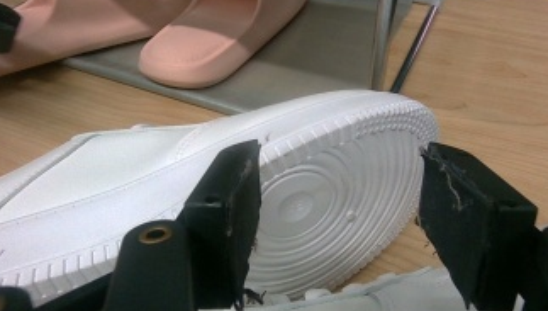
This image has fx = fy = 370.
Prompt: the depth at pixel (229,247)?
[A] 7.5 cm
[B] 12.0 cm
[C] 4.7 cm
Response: A

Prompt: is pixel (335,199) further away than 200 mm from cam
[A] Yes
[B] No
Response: B

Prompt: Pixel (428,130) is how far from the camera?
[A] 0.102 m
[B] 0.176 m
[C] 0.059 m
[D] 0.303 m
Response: B

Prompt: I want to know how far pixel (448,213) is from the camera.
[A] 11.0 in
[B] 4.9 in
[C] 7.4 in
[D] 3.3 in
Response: D

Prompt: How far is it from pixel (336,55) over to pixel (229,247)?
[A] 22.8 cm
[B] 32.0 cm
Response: B

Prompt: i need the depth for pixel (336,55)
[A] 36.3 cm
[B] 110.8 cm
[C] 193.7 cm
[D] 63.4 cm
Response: A

